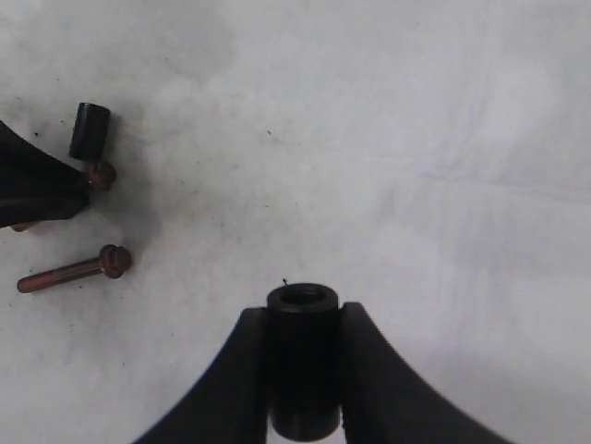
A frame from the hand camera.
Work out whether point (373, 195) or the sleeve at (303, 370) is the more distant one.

Point (373, 195).

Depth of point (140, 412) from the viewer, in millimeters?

About 265 millimeters.

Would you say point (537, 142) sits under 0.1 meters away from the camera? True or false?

False.

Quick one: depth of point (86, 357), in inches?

About 10.7 inches.

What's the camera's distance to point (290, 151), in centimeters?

About 26.2 centimeters.

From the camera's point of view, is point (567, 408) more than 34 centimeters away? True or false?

False.

